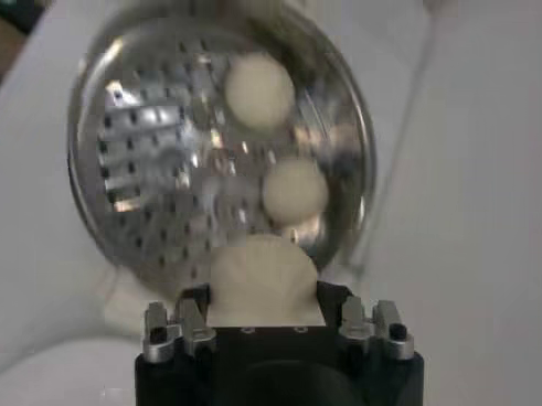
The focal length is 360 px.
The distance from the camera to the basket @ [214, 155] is 38.6 cm.
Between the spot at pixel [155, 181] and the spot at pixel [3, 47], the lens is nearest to the spot at pixel [155, 181].
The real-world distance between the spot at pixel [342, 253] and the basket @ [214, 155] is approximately 16.8 cm.
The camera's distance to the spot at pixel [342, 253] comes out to 37.5 cm.
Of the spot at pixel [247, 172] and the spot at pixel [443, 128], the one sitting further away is the spot at pixel [443, 128].
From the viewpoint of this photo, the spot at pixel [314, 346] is 15.5 cm away.
